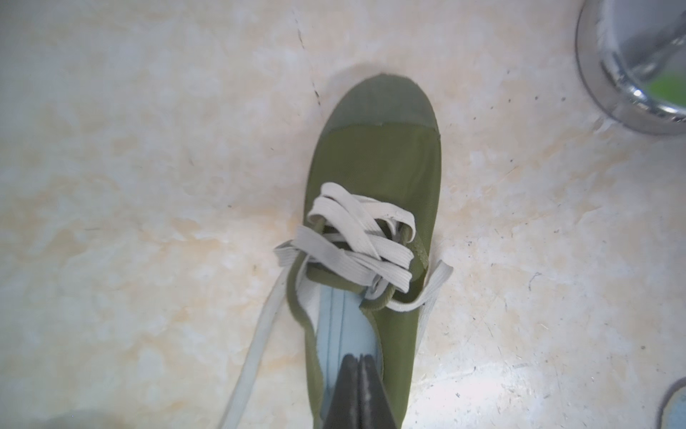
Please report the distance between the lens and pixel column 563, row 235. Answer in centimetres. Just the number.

20.0

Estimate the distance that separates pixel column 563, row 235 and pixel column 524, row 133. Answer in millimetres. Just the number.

86

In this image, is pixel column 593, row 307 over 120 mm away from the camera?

yes

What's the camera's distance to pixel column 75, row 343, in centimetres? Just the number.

20.7

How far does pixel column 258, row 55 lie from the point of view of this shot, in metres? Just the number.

0.211

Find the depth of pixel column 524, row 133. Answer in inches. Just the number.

8.0

